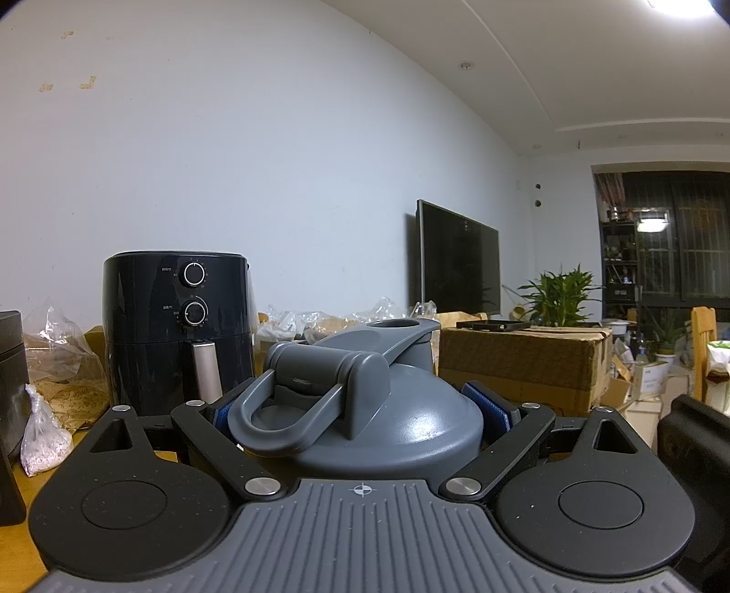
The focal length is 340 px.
distance the TV @ [456, 259] and the plant @ [561, 291]
[m] No need to be exact. Tell me briefly.

Best guess: 0.7 m.

Tell me the distance from the viewpoint to the cardboard box @ [524, 364]. [m] No need to be exact. Answer in a sentence.

That's 0.4 m.

i need the depth for the plant @ [561, 291]
[m] No need to be exact. Answer in a sentence.

I'd estimate 1.7 m.

Give the depth of the TV @ [456, 259] relative to the camera. [m] No need to be exact. Tell me briefly.

Looks like 1.8 m.

distance camera the spot at [609, 271]
[m] No need to be exact. Answer in a sentence.

It's roughly 2.7 m from the lens.

